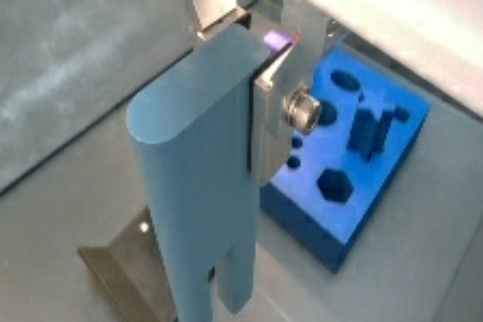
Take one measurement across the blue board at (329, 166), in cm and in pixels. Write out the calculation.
True size ≈ 23.2 cm
Endpoints: (290, 233), (382, 76)
Size in pixels = √((382 - 290)² + (233 - 76)²) = 182 px
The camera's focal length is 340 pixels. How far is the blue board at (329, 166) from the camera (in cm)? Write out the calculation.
Depth = focal length × true size / size in pixels = 340 × 23.2 / 182 = 43.3 cm
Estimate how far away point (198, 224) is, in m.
0.139
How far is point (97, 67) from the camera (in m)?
0.536
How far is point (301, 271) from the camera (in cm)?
40.3
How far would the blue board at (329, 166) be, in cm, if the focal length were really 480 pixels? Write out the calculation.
Depth = focal length × true size / size in pixels = 480 × 23.2 / 182 = 61.2 cm
